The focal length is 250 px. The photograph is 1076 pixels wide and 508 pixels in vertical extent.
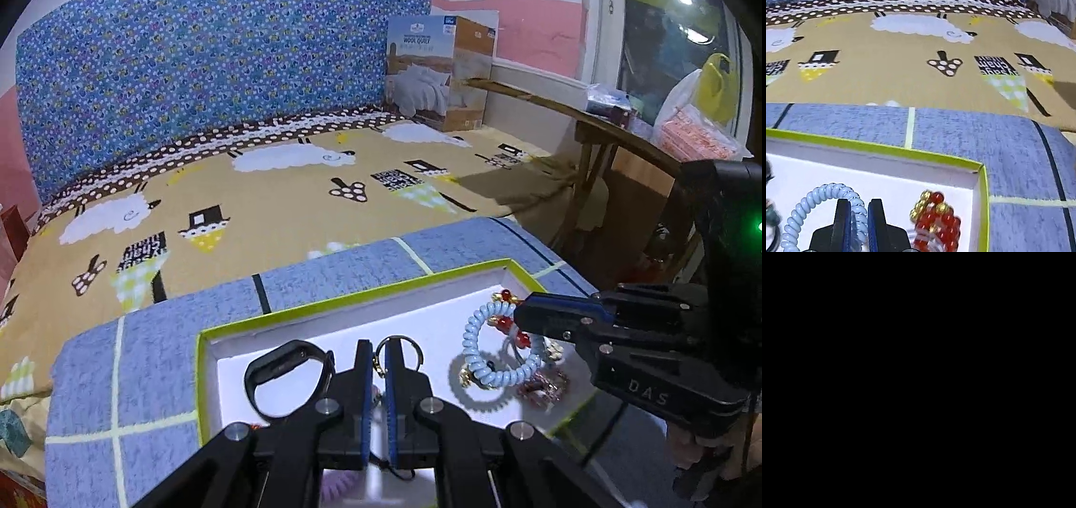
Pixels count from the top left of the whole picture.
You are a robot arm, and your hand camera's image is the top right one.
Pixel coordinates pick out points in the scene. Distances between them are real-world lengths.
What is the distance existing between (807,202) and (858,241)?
0.124ft

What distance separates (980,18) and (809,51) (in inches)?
26.18

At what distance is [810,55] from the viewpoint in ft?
1.90

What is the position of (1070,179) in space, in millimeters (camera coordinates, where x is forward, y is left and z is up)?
(226, -160, -50)

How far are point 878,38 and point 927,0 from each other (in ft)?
1.65

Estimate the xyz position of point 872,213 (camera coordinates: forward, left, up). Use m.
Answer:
(0.102, 0.020, -0.037)

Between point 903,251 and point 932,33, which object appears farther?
point 932,33

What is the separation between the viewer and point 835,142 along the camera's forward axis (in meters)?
0.21

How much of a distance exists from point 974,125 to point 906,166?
0.10 m

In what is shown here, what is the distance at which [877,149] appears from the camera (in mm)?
204

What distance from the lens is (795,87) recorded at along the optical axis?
0.45m

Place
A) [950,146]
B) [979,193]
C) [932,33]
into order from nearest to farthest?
1. [979,193]
2. [950,146]
3. [932,33]

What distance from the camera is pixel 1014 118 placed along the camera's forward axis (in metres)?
0.29

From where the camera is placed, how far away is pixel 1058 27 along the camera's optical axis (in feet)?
3.06

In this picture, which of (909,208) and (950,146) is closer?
(909,208)

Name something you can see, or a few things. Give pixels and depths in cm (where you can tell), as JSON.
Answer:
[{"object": "green-rimmed white tray", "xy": [858, 146], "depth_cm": 20.5}, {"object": "light blue coil band", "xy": [810, 201]}]

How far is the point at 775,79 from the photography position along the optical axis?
1.552 ft

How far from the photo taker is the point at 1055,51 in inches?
27.91
